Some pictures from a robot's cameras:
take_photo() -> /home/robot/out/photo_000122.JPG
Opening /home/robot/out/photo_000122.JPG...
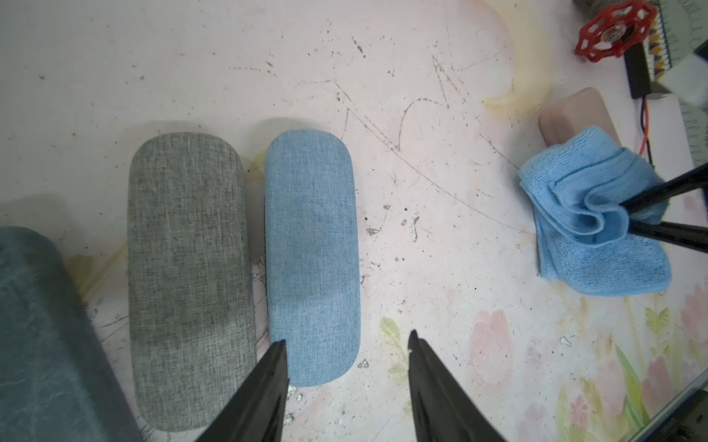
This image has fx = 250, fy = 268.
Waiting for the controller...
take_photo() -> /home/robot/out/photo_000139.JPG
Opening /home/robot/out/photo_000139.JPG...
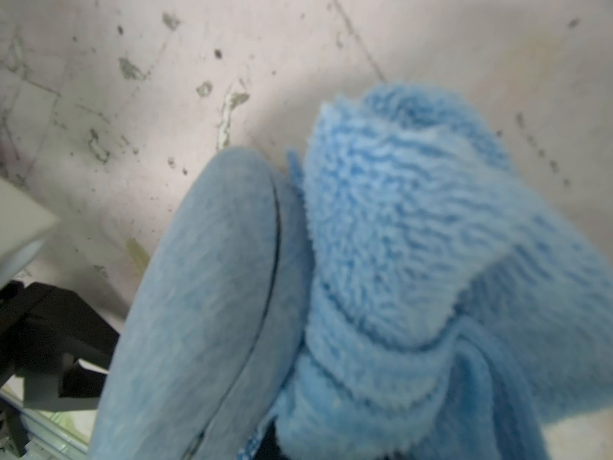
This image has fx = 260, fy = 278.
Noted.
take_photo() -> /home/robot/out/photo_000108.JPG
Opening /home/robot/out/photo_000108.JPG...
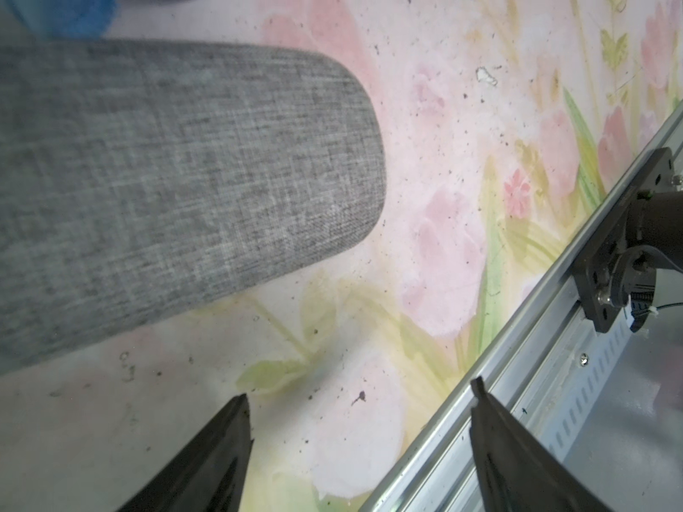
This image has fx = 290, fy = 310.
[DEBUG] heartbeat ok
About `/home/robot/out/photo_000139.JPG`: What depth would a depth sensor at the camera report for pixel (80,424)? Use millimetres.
230 millimeters
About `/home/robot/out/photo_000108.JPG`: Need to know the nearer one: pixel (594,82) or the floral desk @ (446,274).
The floral desk @ (446,274)
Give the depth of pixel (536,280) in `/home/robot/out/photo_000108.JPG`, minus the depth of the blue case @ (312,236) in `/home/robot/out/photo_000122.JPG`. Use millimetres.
37 millimeters
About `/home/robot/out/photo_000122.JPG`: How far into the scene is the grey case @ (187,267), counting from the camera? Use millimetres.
136 millimeters
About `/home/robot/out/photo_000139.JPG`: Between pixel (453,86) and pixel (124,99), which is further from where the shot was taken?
Pixel (124,99)
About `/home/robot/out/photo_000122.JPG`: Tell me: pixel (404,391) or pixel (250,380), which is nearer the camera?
Pixel (250,380)
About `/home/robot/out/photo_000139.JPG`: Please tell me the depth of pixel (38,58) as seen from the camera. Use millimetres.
109 millimeters
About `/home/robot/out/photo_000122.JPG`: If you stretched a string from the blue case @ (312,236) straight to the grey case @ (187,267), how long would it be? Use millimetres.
70 millimeters
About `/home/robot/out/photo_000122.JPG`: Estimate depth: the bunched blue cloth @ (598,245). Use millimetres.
227 millimeters
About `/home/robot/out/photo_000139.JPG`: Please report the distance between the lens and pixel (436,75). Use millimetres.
67 millimeters
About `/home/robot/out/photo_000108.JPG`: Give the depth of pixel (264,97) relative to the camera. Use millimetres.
75 millimeters
